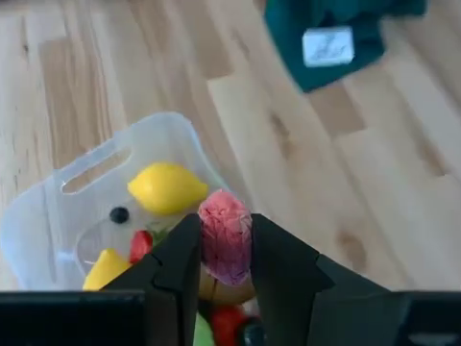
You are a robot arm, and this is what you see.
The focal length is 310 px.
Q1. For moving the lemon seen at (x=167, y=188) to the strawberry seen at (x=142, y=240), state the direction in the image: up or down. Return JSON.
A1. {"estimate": "down"}

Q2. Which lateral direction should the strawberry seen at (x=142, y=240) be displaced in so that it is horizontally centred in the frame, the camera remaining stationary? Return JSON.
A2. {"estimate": "right"}

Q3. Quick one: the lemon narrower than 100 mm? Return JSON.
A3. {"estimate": true}

